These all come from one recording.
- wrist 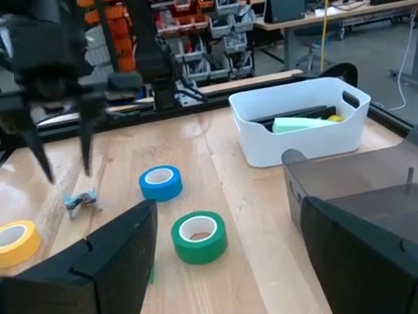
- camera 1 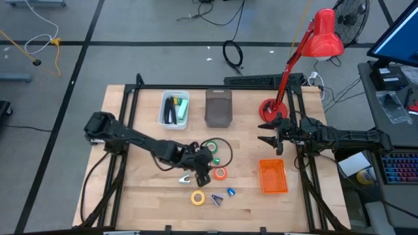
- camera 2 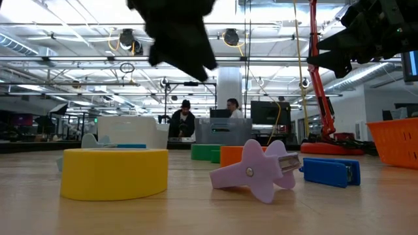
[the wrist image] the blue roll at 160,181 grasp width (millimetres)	61
